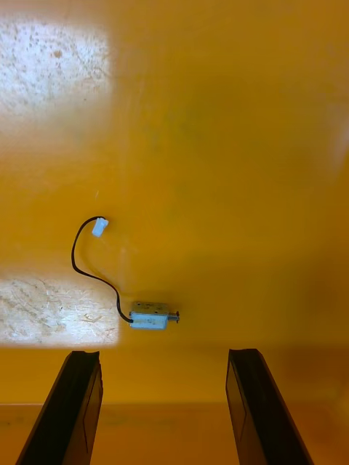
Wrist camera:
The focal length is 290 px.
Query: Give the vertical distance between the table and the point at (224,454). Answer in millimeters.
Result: 31 millimetres
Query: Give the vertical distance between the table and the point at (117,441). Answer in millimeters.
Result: 22 millimetres
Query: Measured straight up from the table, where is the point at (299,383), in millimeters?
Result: 0 millimetres
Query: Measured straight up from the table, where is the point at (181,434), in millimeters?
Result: 18 millimetres
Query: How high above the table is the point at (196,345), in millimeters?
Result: 0 millimetres
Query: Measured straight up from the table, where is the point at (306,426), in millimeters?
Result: 15 millimetres
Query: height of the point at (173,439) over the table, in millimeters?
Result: 21 millimetres
